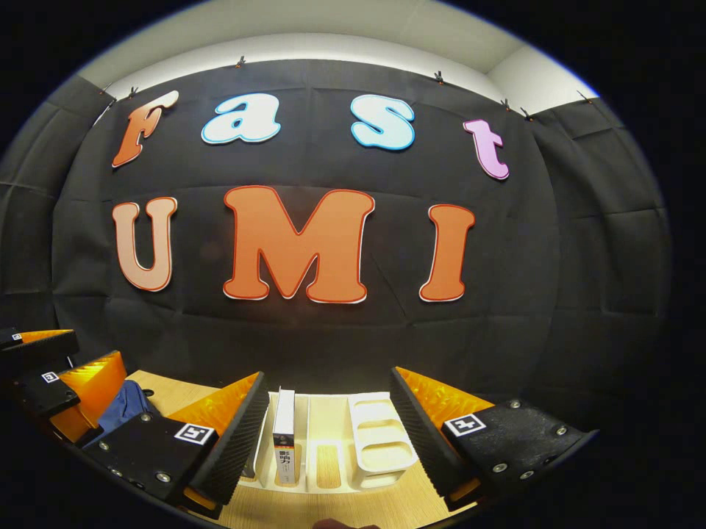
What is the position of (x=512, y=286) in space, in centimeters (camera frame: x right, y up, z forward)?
(53.0, -7.4, 64.5)

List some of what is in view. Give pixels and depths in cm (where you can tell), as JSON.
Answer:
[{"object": "white bookshelf", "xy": [378, 441], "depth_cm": 29.4}, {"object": "blue schoolbag", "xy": [123, 406]}, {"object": "white-spined book", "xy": [284, 441], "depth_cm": 22.7}]

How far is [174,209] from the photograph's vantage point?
46.2 centimetres

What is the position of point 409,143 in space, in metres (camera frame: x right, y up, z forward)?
(0.166, 0.369, 0.554)

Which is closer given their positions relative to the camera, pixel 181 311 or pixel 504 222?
pixel 181 311

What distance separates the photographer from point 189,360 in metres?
0.549

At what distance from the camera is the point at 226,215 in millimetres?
492

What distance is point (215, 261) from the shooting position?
0.503m

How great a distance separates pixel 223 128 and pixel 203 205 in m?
0.262

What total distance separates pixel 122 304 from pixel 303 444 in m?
0.705

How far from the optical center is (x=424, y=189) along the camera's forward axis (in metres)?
0.566

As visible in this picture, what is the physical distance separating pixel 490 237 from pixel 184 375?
108.4cm

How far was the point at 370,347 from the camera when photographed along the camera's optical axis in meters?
0.607

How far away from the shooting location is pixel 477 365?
666 millimetres

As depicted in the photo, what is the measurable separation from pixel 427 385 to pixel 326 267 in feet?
1.453

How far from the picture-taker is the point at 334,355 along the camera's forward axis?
1.973ft
